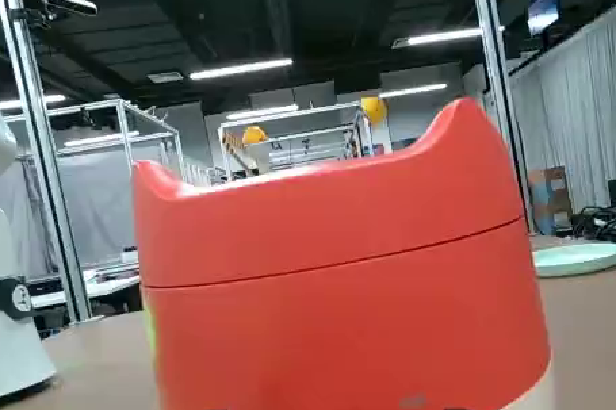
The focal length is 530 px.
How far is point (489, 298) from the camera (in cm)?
18.0
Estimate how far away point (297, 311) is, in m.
0.164
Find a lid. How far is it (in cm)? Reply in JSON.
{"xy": [443, 190], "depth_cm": 17.0}
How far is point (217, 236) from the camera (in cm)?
16.9
